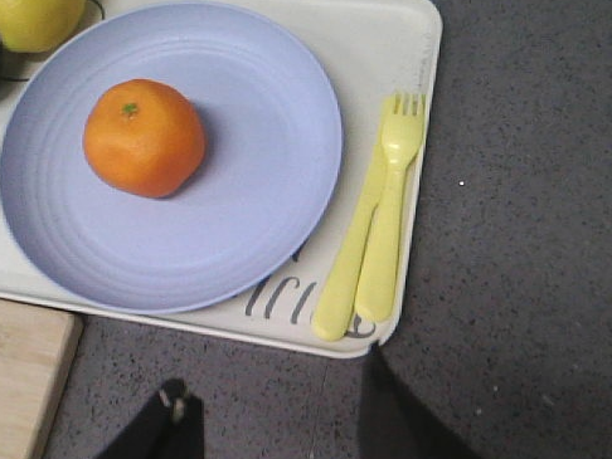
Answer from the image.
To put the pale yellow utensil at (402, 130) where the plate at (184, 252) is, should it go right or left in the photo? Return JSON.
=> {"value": "left"}
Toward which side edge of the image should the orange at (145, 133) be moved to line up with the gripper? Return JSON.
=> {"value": "right"}
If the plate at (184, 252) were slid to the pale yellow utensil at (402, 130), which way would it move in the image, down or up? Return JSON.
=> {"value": "up"}
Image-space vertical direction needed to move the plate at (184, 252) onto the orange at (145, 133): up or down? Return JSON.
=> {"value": "up"}
